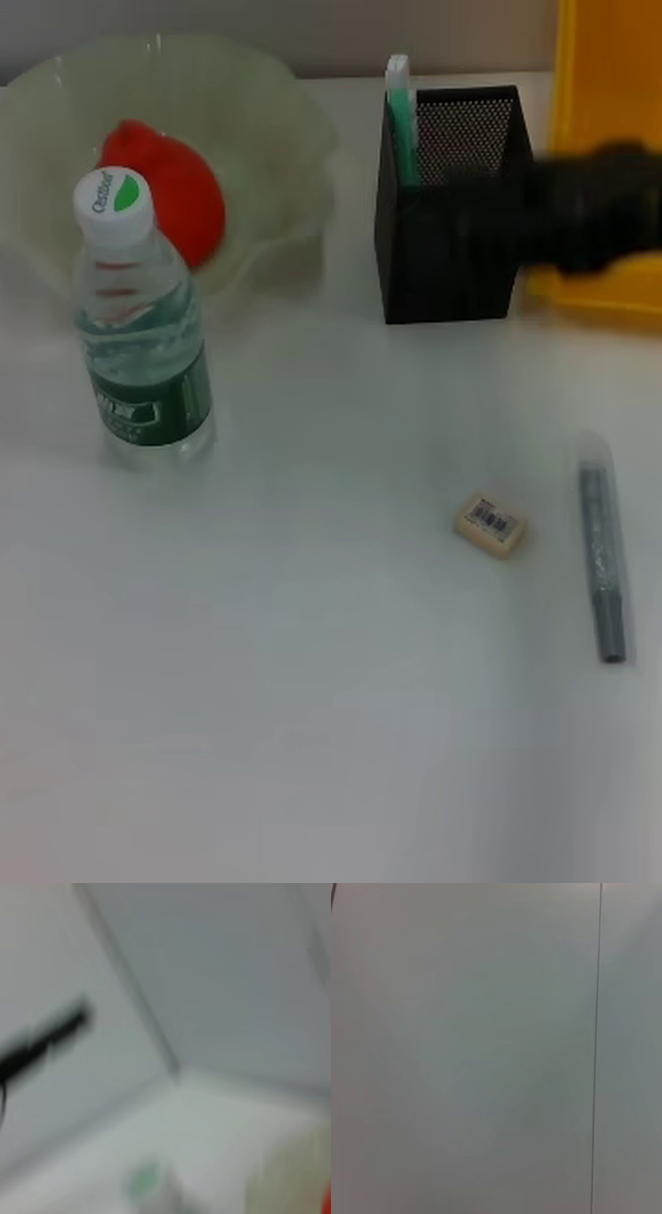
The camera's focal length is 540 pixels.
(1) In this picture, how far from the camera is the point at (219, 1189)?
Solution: 560 mm.
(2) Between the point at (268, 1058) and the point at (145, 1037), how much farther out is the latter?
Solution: 212 mm.
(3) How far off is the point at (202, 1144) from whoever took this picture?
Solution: 657 mm.
